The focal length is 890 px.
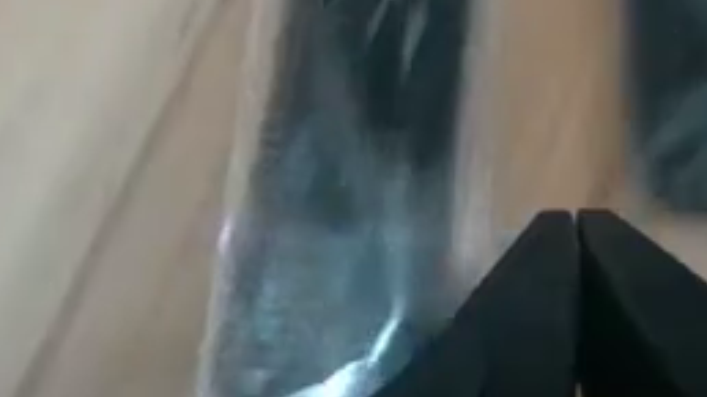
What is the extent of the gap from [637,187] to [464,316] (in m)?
0.056

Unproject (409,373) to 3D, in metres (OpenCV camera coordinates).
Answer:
(0.004, 0.013, 0.066)

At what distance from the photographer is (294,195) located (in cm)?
13.1

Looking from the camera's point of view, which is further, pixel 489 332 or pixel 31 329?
pixel 31 329

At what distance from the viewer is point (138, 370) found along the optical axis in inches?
5.08

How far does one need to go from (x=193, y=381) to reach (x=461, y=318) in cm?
6.2

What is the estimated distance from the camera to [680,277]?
8.0 cm

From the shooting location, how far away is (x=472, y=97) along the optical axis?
0.423 ft

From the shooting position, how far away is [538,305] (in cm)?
7.6

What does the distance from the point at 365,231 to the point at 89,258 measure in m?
0.040

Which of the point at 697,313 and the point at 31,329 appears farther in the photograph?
the point at 31,329

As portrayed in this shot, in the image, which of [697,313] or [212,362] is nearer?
[697,313]

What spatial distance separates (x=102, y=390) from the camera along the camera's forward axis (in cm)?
12.9

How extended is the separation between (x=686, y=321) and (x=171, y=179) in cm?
8.4

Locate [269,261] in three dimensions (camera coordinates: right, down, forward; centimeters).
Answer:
(-1.1, 0.8, 12.9)

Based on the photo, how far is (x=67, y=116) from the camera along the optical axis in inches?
5.60

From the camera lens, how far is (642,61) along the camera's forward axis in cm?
12.5

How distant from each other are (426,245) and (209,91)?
41 millimetres

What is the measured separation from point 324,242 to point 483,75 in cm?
3.3

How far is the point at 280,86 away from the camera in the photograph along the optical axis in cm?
13.6

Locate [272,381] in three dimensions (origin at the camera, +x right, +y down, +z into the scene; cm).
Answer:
(-1.0, 2.4, 12.5)
